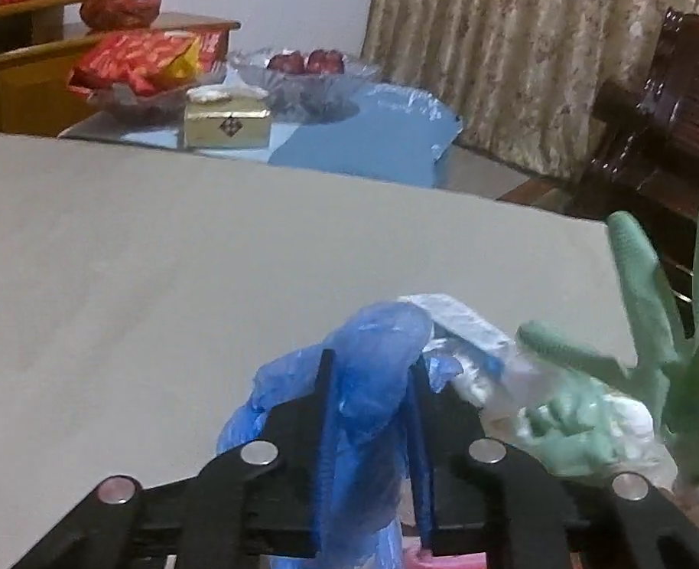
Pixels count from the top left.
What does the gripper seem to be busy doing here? It seems to be picking up or moving a crumpled blue plastic bag.
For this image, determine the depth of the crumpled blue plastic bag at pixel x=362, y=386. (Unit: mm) About 112 mm
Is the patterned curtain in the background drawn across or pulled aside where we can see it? Drawn across
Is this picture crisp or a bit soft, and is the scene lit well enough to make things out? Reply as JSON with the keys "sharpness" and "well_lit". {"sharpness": "a bit soft", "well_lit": true}
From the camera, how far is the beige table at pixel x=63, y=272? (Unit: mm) About 353 mm
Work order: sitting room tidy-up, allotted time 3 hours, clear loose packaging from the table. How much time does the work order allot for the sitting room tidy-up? The work order allots 3 hours for the tidy-up.
